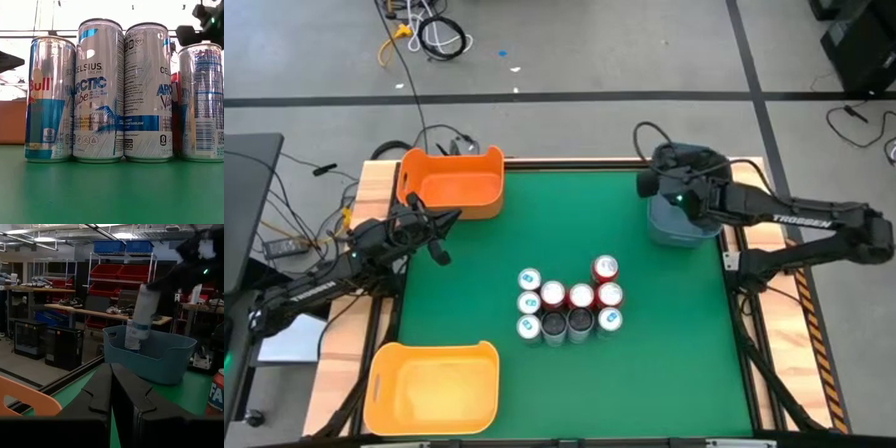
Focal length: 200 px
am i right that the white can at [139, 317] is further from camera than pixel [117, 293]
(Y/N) N.
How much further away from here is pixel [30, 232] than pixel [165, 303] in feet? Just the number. 4.4
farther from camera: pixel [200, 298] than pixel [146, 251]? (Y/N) N.
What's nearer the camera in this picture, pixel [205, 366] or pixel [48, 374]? pixel [205, 366]
